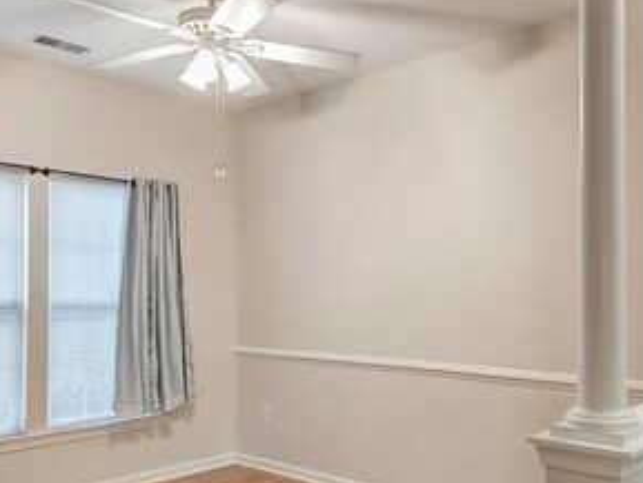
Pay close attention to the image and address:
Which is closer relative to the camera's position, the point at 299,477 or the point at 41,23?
the point at 41,23

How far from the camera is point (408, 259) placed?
152 inches

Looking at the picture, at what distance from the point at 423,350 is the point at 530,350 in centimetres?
73

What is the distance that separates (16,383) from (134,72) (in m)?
2.01

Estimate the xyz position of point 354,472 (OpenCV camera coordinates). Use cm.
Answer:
(23, 149, 408)

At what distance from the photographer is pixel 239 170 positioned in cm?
516

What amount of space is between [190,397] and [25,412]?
3.17 feet

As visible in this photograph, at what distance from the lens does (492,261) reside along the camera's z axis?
11.1 feet

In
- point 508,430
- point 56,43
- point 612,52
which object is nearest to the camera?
point 612,52

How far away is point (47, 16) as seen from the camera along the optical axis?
365cm

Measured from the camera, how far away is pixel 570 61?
309 centimetres

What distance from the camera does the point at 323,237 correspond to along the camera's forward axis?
4441 millimetres

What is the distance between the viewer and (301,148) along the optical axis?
4645mm

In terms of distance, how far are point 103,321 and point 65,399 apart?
1.74 feet

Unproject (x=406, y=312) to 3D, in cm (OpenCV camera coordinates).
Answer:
(53, 43, 385)

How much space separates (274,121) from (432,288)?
1.88 metres

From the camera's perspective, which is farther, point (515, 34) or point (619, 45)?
point (515, 34)

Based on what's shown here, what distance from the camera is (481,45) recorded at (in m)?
3.52

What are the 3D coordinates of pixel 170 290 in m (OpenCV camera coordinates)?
(-0.97, 0.35, 4.68)

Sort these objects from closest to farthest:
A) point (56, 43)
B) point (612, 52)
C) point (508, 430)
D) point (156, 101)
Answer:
point (612, 52) → point (508, 430) → point (56, 43) → point (156, 101)

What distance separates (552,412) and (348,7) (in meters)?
2.25

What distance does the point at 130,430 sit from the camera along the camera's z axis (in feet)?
15.0
